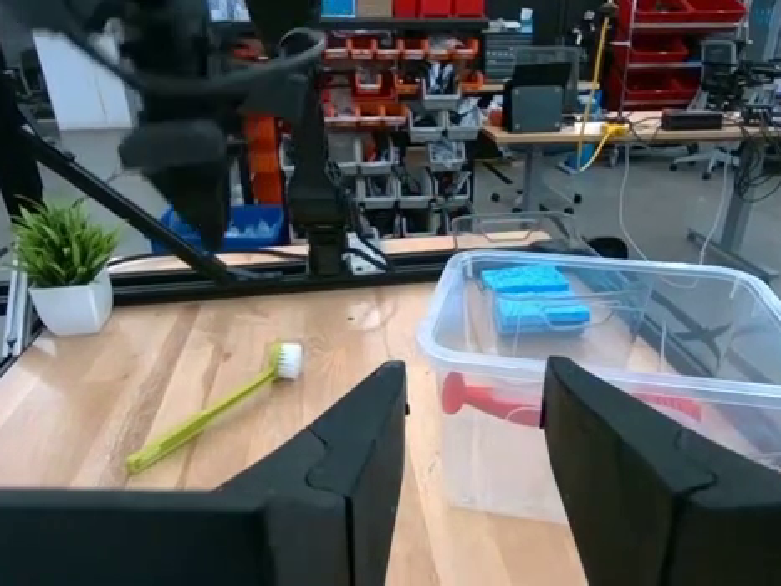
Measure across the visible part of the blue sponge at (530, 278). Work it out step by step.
Physical size ≈ 7.6 cm
Endpoints: (482, 280), (566, 278)
Size in the image = √((566 − 482)² + (280 − 278)²) = 84 px
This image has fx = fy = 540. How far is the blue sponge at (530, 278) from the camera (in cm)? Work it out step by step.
Depth = focal length × physical size / size in the image = 540 × 7.6 / 84 = 48.9 cm
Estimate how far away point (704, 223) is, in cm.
341.2
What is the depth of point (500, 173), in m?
3.76
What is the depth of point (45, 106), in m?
5.10
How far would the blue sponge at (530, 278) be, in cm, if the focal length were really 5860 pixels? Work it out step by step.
Depth = focal length × physical size / size in the image = 5860 × 7.6 / 84 = 530.2 cm
